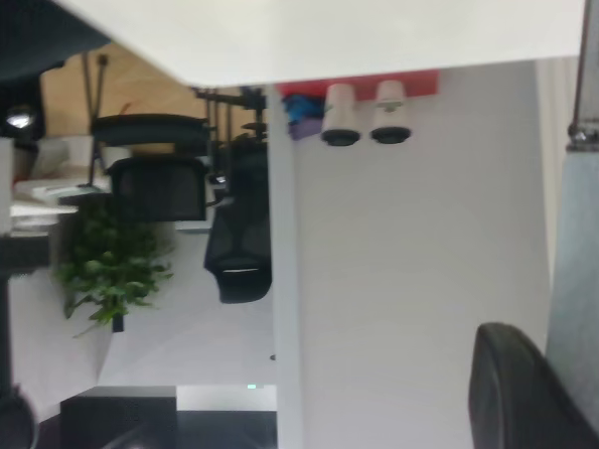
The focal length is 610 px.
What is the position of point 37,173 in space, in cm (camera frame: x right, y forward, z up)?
(-194.8, 467.5, 37.9)

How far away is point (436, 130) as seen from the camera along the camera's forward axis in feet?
5.002

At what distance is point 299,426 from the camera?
174.0cm

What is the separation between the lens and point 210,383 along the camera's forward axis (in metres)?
5.244

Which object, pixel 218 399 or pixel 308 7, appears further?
pixel 218 399

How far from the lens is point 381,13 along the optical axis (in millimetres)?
456

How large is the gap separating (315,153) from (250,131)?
2.167 meters

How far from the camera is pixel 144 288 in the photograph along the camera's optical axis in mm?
5477

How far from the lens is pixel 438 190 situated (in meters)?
1.547

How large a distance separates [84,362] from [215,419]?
4.529 ft

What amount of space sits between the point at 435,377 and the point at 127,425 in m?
4.735

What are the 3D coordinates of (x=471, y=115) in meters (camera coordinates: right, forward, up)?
(0.416, 1.491, 0.265)

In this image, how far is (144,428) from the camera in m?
5.621

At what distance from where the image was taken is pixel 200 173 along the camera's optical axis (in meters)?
3.385

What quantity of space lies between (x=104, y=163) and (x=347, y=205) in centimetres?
234.3

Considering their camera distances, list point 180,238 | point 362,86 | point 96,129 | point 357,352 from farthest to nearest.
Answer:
point 180,238, point 96,129, point 357,352, point 362,86

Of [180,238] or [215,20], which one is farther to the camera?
[180,238]

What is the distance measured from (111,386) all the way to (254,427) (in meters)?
1.480

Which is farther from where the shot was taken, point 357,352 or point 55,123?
point 55,123

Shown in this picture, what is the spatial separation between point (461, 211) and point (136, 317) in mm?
4458

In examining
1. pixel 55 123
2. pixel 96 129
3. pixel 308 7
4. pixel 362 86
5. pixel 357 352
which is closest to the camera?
pixel 308 7

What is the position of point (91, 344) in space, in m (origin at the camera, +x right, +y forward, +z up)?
(-1.934, 5.800, -1.121)

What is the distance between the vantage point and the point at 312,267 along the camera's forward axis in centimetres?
168.7
